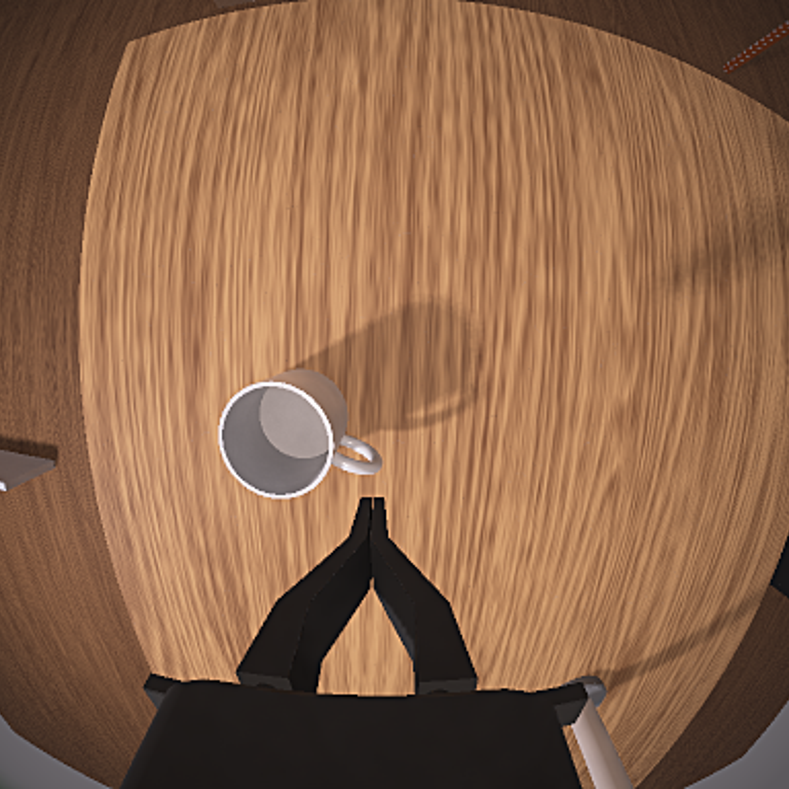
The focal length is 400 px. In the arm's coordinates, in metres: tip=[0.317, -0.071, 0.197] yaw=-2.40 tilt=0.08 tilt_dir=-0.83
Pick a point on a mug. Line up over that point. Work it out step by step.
Mug: at (288, 434)
Spot straight below the gripper: (384, 419)
Gap right in the image ≈ -0.085 m
Gap up in the image ≈ -0.012 m
Image right, in the arm's axes = (cos(yaw), sin(yaw)) = (cos(-2.40), sin(-2.40)) = (-0.737, -0.675)
Image up, in the arm's axes = (-sin(yaw), cos(yaw)) = (0.675, -0.737)
Move = gap right × image right + gap up × image up = -0.085 × (-0.737, -0.675) + (-0.012) × (0.675, -0.737) = (0.055, 0.066) m
Target = tip + move = (0.317, -0.071) + (0.055, 0.066) = (0.372, -0.005) m
Length of the move = √(0.055² + 0.066²) = 0.086 m
Lined up to begin with (within 0.02 m)? 0.086 ≥ 0.02, so no
